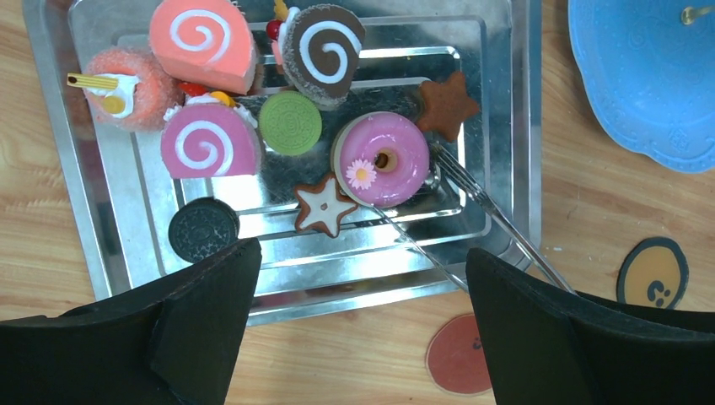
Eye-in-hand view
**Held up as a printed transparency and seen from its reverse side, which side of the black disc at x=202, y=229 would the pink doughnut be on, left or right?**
left

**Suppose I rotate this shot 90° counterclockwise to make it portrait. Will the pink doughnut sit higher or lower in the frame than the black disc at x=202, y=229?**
higher

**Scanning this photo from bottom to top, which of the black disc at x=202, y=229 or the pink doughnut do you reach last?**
the pink doughnut

